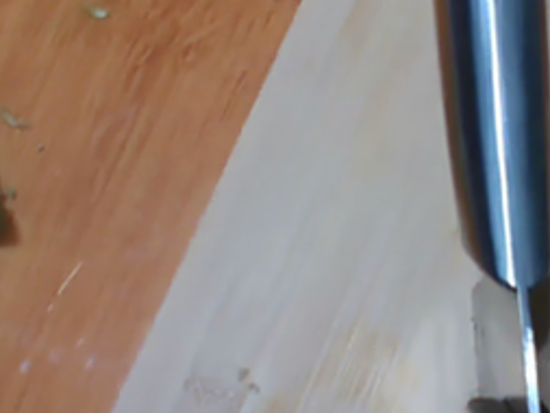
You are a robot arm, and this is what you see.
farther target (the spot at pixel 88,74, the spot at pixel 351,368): The spot at pixel 88,74
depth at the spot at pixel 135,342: 12.4 inches
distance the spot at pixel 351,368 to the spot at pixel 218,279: 1.9 inches
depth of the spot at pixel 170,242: 12.7 inches
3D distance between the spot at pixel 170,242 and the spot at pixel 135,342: 1.3 inches
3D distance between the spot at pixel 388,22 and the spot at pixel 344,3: 0.6 inches
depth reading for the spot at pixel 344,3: 12.4 inches
